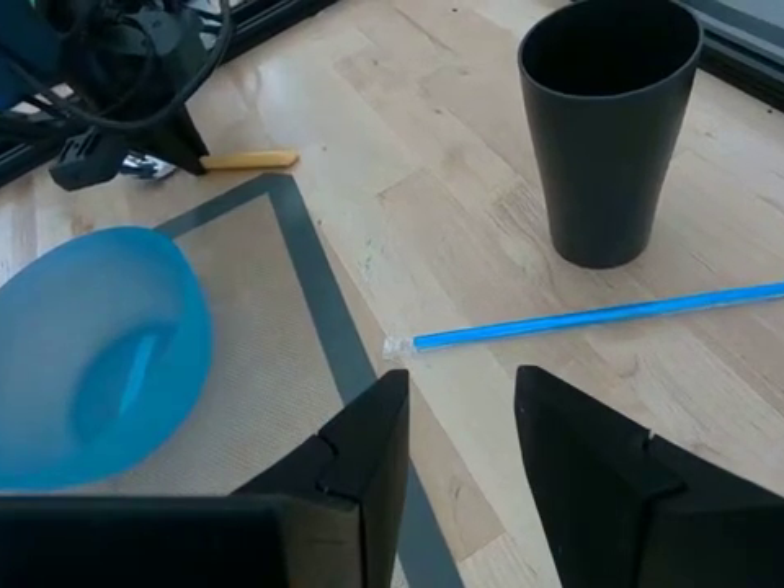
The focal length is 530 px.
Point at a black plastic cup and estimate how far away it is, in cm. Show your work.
Position in the image: (608, 121)
Edges: (531, 134), (678, 134)
Size in pixels = 678 - 531 = 147 px
Actual size ≈ 6.5 cm
Depth = focal length × actual size / size in pixels = 530 × 6.5 / 147 = 23.4 cm
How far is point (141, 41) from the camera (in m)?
0.363
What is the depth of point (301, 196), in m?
0.427
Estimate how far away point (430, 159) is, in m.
0.410
